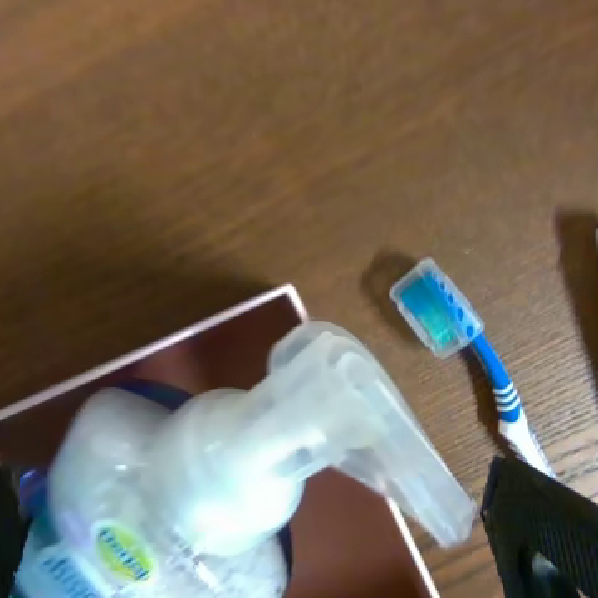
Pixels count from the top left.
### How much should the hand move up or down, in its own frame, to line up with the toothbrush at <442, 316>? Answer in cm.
Down: 2.8cm.

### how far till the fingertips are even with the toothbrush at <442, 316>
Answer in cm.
Around 12.0cm.

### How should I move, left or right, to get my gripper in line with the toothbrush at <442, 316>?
Right.

